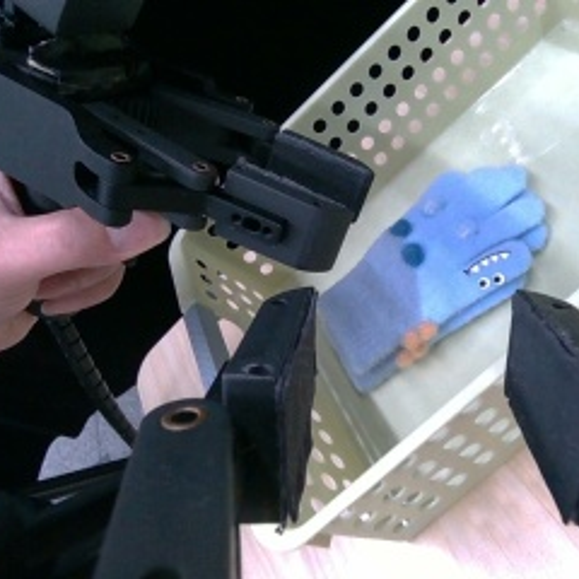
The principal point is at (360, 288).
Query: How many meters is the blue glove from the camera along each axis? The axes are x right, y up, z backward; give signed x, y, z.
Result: [0.043, 0.013, -0.272]
